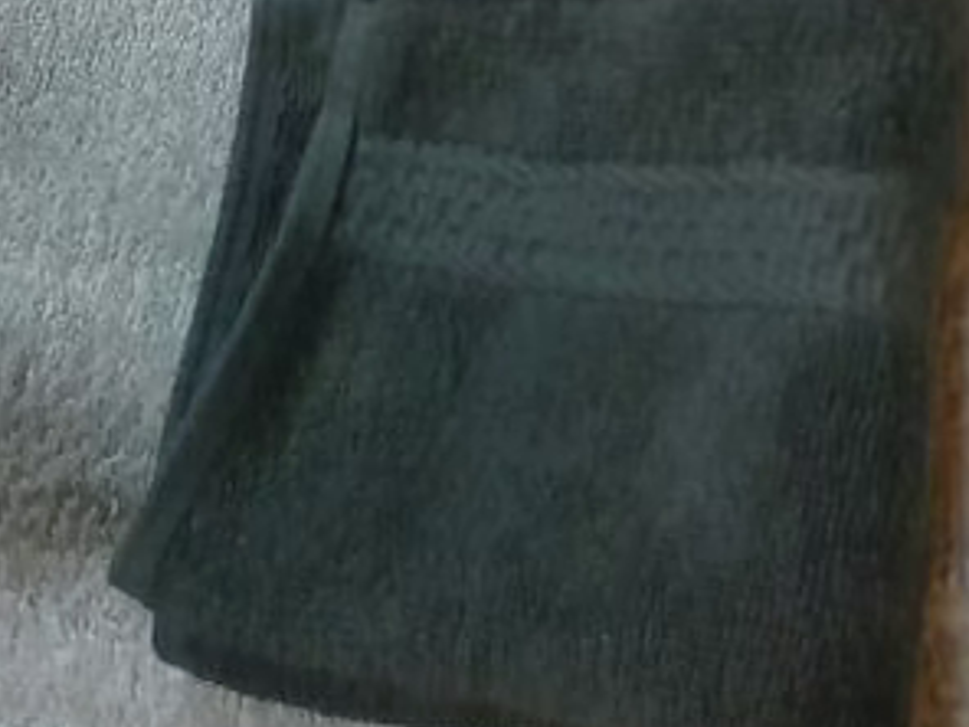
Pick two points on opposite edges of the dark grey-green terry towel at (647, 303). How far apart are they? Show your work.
Physical size: about 13.9 cm
Edges: (216, 231), (929, 351)
Size in pixels = sqrt((929 - 216)^2 + (351 - 231)^2) = 723 px
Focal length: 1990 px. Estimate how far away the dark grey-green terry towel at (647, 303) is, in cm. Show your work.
Distance = focal length * physical size / size in pixels = 1990 * 13.9 / 723 = 38.3 cm
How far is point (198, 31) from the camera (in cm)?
43.4
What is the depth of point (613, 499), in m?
0.34
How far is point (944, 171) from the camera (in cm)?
34.5
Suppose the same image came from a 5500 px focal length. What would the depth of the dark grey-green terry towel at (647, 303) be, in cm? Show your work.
Distance = focal length * physical size / size in pixels = 5500 * 13.9 / 723 = 105.7 cm
